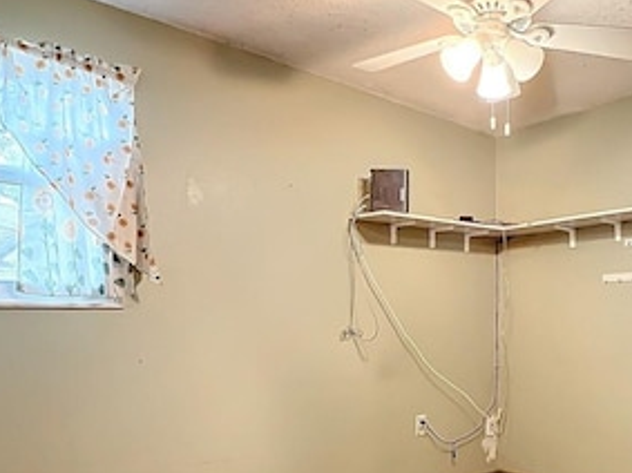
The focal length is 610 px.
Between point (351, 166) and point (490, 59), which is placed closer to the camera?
point (490, 59)

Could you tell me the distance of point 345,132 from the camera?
11.7 feet

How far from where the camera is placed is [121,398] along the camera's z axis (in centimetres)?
274

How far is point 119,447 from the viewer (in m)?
2.70

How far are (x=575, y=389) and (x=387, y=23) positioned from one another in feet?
7.64

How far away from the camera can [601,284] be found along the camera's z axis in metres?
3.41

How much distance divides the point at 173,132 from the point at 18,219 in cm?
73

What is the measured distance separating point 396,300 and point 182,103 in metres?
1.52

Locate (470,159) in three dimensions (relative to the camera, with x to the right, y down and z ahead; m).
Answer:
(1.06, -0.51, 4.12)

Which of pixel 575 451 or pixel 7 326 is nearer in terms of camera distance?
pixel 7 326

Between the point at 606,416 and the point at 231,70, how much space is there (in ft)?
9.02

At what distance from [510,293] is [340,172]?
1.46m

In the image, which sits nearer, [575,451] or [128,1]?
[128,1]

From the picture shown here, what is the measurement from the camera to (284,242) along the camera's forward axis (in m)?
3.26

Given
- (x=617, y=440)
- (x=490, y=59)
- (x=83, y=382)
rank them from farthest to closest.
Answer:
(x=617, y=440), (x=83, y=382), (x=490, y=59)

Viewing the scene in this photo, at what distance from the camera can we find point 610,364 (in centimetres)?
328

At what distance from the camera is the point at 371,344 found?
3480 mm

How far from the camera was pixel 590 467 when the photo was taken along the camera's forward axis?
3.31m

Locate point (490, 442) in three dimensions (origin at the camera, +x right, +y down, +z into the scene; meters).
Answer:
(1.17, 1.39, 3.86)

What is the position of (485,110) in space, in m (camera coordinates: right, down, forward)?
(1.09, -0.78, 3.85)

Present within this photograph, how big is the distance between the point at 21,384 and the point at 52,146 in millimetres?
907

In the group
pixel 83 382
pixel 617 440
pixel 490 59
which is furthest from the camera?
pixel 617 440

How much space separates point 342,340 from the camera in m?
3.38
